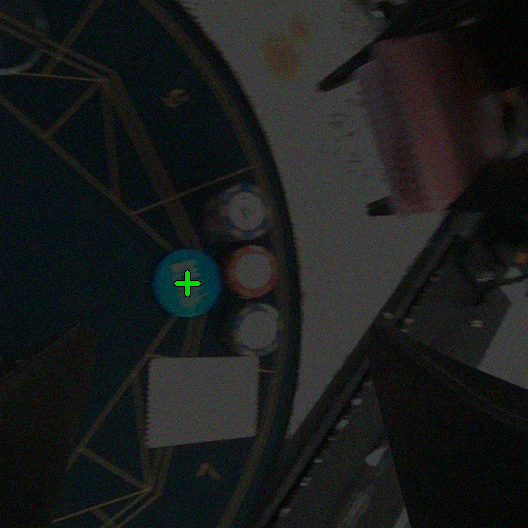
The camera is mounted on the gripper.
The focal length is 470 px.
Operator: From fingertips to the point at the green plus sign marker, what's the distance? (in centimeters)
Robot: 20.1 cm.
